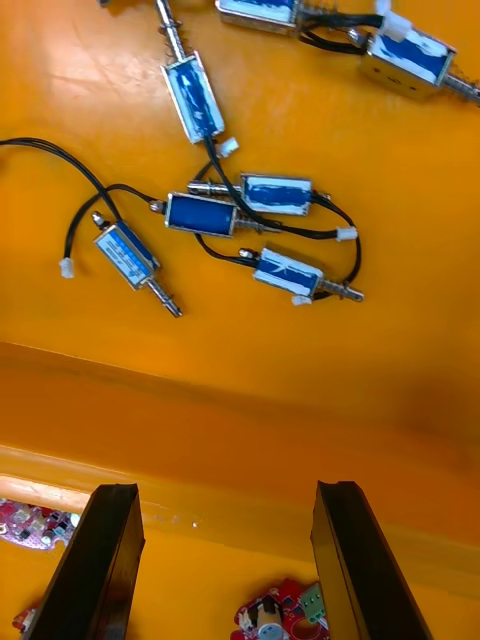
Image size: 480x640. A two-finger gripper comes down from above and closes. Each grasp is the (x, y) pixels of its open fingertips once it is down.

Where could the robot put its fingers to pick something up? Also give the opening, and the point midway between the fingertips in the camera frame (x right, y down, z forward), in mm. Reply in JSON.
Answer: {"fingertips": [[52, 267], [91, 255]], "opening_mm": 22, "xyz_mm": [-78, -24, 193]}

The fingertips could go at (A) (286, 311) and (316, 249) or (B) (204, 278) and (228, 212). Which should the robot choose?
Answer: A

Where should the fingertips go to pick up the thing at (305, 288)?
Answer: [[260, 307], [307, 231]]

